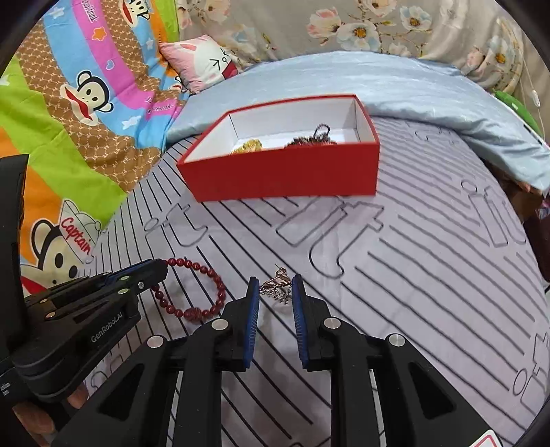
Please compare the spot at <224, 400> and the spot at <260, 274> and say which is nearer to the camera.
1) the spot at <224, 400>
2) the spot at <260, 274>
1
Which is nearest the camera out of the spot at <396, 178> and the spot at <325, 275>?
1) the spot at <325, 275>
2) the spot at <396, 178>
1
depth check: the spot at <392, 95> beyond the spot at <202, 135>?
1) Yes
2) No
1
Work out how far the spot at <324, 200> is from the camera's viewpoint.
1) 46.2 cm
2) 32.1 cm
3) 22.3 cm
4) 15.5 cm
3
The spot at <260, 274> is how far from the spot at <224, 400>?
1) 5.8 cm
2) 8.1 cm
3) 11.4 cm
3
